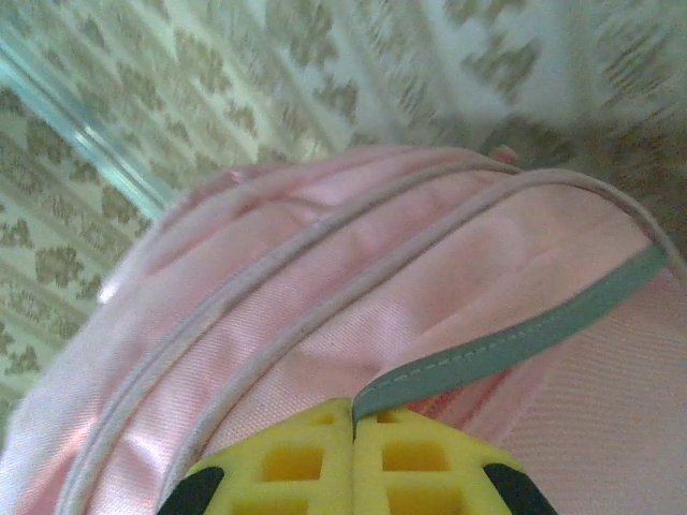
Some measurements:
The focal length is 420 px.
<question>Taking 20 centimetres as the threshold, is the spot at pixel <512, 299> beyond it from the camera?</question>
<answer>nope</answer>
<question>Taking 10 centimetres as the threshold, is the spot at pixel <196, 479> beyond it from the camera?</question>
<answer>nope</answer>
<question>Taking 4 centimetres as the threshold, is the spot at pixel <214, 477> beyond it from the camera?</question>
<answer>yep</answer>
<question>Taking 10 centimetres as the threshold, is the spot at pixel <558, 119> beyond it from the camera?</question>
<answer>yep</answer>
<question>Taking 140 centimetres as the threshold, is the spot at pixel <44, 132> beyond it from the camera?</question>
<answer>nope</answer>
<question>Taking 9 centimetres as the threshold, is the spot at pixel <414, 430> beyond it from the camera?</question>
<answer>nope</answer>
